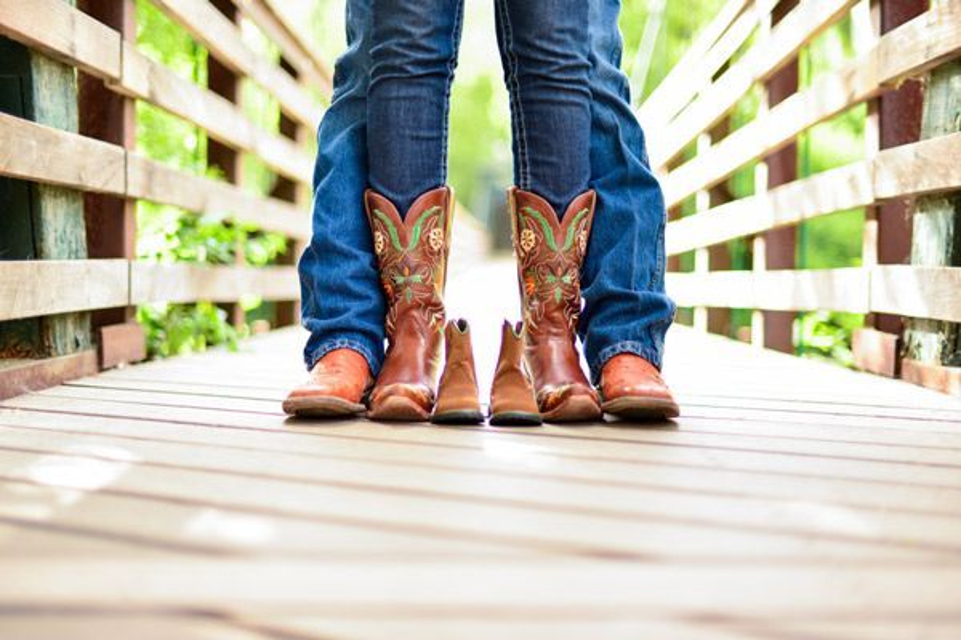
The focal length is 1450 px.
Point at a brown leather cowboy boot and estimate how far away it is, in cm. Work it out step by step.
Location: (553, 301)
Edges: (543, 199), (564, 421)
Size in the image = √((564 - 543)² + (421 - 199)²) = 223 px
True size ≈ 32.9 cm
Distance = focal length · true size / size in the image = 1450 · 32.9 / 223 = 213.9 cm
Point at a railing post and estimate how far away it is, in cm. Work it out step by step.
Location: (297, 199)
Edges: (290, 64), (290, 324)
Size in the image = 324 - 64 = 260 px
True size ≈ 73.4 cm
Distance = focal length · true size / size in the image = 1450 · 73.4 / 260 = 409.3 cm
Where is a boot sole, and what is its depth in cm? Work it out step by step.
Location: (322, 407)
Edges: (282, 407), (365, 408)
Size in the image = √((365 - 282)² + (408 - 407)²) = 83 px
True size ≈ 11.6 cm
Distance = focal length · true size / size in the image = 1450 · 11.6 / 83 = 202.7 cm
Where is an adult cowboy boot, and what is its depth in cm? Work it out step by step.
Location: (410, 300)
Edges: (406, 420), (417, 199)
Size in the image = √((417 - 406)² + (420 - 199)²) = 221 px
True size ≈ 32.5 cm
Distance = focal length · true size / size in the image = 1450 · 32.5 / 221 = 213.2 cm
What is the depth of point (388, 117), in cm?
208.5
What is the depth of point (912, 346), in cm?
252.1
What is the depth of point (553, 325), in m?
2.12
